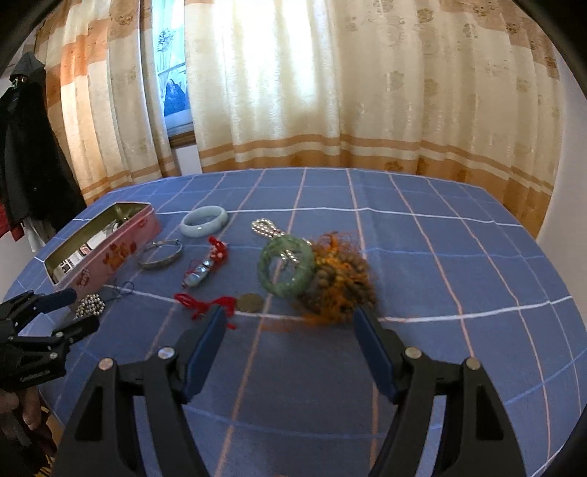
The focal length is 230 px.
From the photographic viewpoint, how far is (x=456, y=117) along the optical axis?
588 mm

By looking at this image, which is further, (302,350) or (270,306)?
(270,306)

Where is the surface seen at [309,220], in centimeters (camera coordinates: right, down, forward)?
(3.1, -4.0, 29.8)

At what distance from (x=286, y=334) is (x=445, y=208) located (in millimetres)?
330

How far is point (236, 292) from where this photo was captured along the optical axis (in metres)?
0.21

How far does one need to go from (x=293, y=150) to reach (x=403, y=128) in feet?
1.36

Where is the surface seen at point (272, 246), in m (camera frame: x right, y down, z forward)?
(-0.014, -0.004, 0.234)

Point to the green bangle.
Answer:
(286, 269)

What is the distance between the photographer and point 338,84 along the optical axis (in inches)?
22.94

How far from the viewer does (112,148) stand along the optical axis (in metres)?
0.79

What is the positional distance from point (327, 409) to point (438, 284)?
0.526ft

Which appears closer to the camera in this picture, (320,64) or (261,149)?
(320,64)

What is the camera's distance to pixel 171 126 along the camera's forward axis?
34.27 inches

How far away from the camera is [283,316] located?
0.18 meters

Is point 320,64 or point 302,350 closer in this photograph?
point 302,350

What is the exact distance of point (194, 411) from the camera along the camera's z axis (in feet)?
0.38

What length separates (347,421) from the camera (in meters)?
0.11

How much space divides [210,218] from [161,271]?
0.409 feet
